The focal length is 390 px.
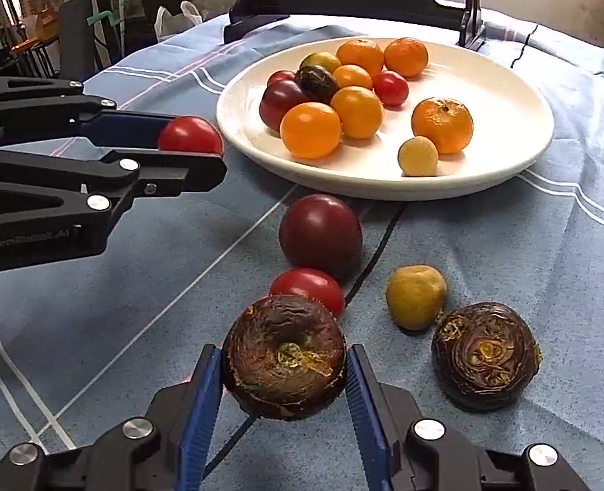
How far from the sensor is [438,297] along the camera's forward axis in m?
0.16

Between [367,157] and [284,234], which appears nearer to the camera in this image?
[284,234]

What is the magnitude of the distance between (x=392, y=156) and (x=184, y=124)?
143 mm

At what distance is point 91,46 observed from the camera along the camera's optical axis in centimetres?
162.9

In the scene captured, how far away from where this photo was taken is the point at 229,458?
13.4 centimetres

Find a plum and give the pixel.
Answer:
(320, 236)

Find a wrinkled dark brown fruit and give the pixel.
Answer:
(283, 363)

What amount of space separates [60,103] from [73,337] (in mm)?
119

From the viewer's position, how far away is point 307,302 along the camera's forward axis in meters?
0.13

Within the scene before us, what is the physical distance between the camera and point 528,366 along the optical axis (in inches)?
5.00

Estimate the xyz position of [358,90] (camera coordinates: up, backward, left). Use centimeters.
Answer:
(10.5, -24.9, -3.9)

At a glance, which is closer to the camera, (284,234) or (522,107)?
(284,234)

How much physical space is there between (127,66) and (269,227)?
433 mm

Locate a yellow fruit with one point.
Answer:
(416,297)

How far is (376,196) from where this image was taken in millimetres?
206

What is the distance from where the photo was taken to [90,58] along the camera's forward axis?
65.64 inches

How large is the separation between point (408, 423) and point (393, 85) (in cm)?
27.1

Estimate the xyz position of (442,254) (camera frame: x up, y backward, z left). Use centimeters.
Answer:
(-0.4, -18.5, -6.9)

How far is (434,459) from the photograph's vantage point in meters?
0.07

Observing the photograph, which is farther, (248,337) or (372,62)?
(372,62)
